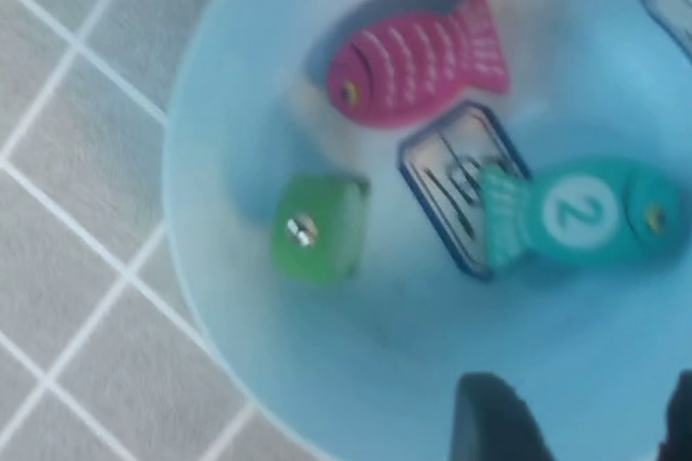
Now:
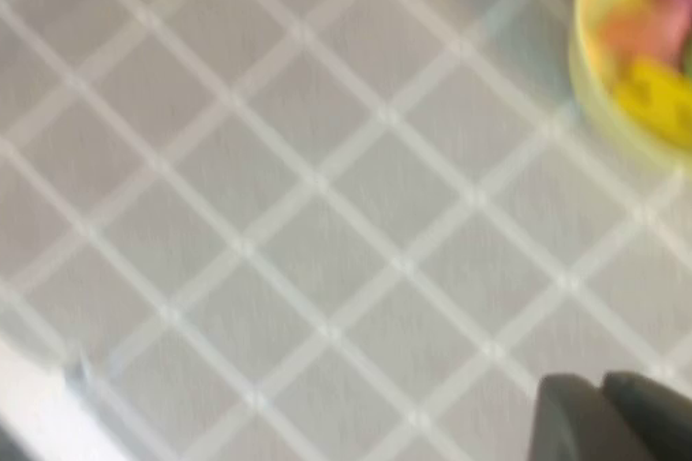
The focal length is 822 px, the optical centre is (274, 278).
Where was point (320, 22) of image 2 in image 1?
out of view
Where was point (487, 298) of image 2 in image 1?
out of view
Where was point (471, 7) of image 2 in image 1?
out of view
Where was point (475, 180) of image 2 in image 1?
out of view
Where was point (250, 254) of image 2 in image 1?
out of view
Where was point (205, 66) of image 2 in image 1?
out of view
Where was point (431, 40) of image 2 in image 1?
out of view
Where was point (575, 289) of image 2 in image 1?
out of view
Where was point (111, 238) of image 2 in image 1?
out of view
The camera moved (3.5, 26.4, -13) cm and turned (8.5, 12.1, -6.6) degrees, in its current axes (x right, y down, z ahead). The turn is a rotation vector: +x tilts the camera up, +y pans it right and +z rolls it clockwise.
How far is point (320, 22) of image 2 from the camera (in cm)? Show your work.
Same point in image 1: out of view, so can't triangulate
Depth by eye ~ 32.8 cm
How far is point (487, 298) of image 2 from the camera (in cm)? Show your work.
Same point in image 1: out of view, so can't triangulate
Depth by eye ~ 31.4 cm
